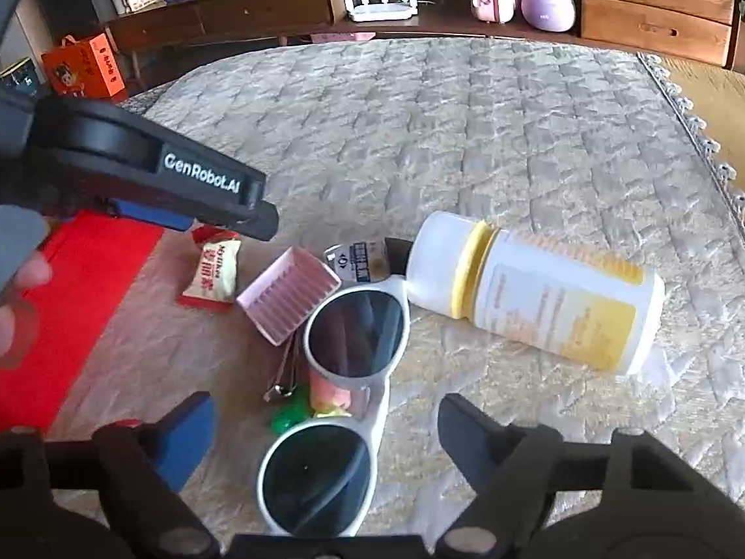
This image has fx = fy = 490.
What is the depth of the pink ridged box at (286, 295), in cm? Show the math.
True size ≈ 4.4 cm
Opposite edges: (254, 325), (323, 262)
Size in the image = √((323 − 254)² + (325 − 262)²) = 93 px
Distance from the camera = focal length × true size ÷ size in the image = 490 × 4.4 ÷ 93 = 23.2 cm
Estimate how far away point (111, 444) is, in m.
0.082
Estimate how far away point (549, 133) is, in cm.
31.4
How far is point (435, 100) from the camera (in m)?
0.369
